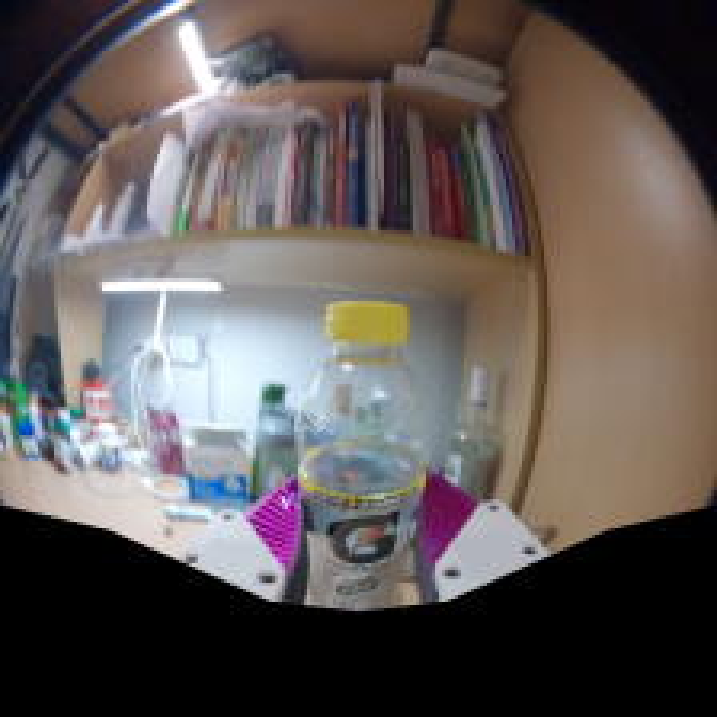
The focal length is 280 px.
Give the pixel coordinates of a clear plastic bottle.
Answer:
(360, 449)

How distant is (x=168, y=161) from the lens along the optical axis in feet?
1.162

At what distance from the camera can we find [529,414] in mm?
333

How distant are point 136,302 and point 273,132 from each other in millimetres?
670

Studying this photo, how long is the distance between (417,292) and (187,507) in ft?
2.109

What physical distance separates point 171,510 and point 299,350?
0.500m

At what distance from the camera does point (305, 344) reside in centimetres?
71.7

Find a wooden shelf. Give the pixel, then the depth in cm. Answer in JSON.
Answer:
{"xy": [321, 251], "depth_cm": 37.1}

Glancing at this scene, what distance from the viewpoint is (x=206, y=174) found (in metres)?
0.345

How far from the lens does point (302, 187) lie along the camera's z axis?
0.371 meters

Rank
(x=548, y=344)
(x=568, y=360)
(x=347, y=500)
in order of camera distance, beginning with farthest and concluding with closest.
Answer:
(x=548, y=344) → (x=568, y=360) → (x=347, y=500)

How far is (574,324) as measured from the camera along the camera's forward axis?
0.276 metres

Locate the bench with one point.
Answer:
[65, 488]

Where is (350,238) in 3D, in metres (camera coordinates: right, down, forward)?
(-0.012, -0.148, 0.327)

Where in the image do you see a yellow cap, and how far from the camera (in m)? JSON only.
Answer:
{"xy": [369, 324], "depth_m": 0.095}

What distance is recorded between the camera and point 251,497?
1.547ft

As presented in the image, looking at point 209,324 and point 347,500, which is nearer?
point 347,500

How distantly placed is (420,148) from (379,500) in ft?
1.552

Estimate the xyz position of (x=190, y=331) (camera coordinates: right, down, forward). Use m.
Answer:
(-0.481, -0.073, 0.686)

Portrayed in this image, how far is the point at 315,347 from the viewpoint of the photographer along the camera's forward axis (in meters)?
0.719

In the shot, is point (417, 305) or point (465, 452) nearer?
point (465, 452)
